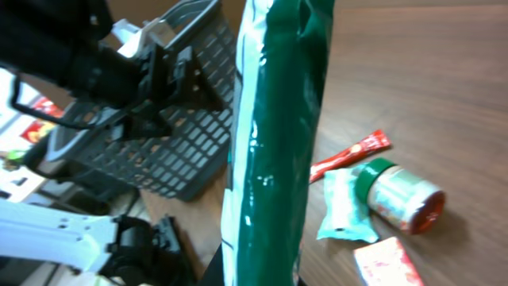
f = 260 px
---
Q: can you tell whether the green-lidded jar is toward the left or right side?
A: right
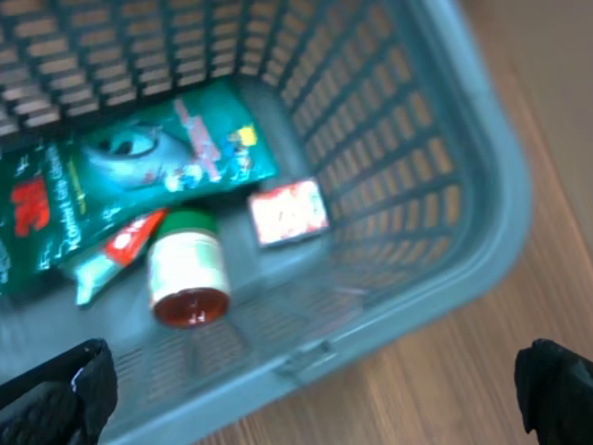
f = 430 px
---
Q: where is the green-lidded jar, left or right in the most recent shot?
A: left
